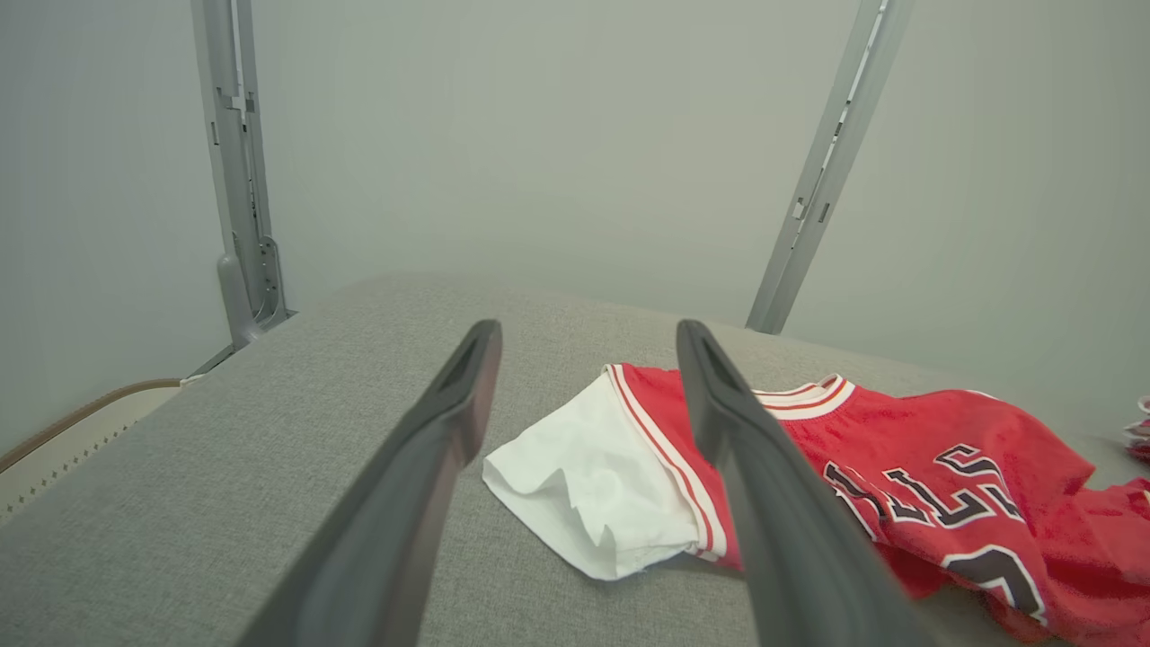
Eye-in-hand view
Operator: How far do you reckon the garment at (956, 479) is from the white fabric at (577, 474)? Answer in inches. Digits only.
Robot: 8.8
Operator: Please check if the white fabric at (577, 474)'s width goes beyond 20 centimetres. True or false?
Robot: false
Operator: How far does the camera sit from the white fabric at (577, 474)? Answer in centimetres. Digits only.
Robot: 27.6
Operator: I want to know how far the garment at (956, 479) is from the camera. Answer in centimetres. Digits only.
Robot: 24.8
